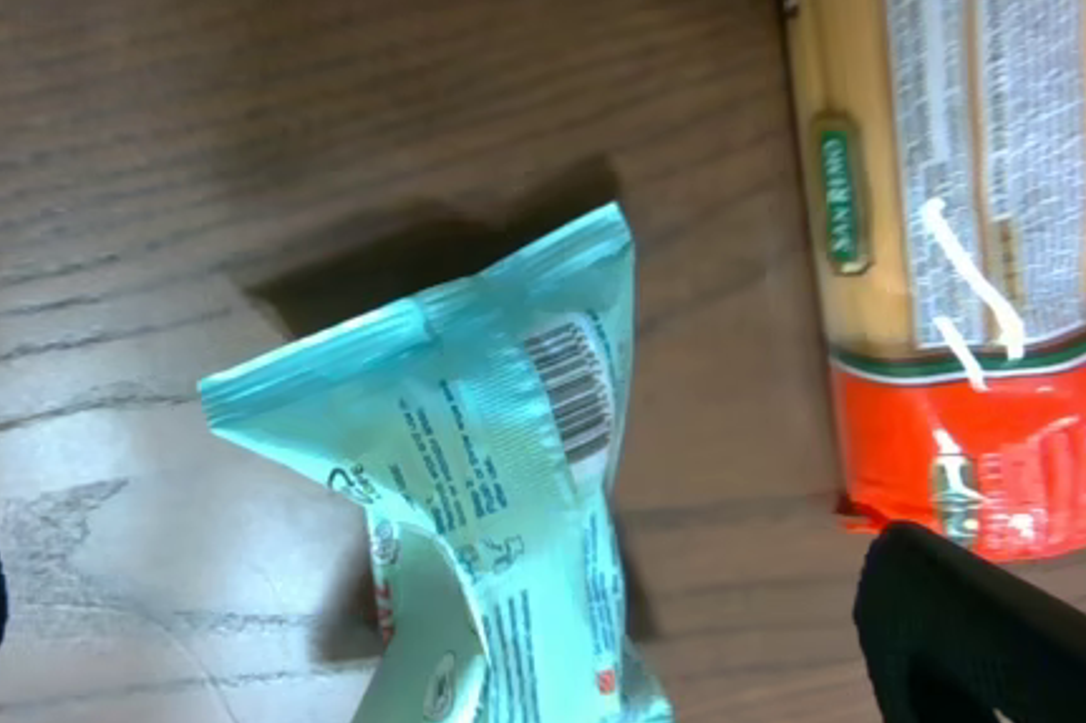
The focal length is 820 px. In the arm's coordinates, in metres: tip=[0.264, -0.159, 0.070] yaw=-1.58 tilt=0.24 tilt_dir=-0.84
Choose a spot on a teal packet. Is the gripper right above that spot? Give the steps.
Teal packet: pixel (447, 404)
Going straight down, the gripper lands at: (388, 436)
Offset right in the image ≈ 0.010 m
Offset up in the image ≈ 0.003 m
Image right, in the arm's axes = (cos(yaw), sin(yaw)) = (cos(-1.58), sin(-1.58)) = (-0.009, -1.000)
Image up, in the arm's axes = (-sin(yaw), cos(yaw)) = (1.000, -0.009)
Move = offset right * image right + offset up * image up = 0.010 * (-0.009, -1.000) + 0.003 * (1.000, -0.009) = (0.003, -0.010) m
New position = tip + move = (0.264, -0.159) + (0.003, -0.010) = (0.267, -0.169) m
Distance to move = sqrt(0.003^2 + (-0.010)^2) = 0.010 m
Lined up (within 0.02 m)? 0.010 < 0.02, so yes
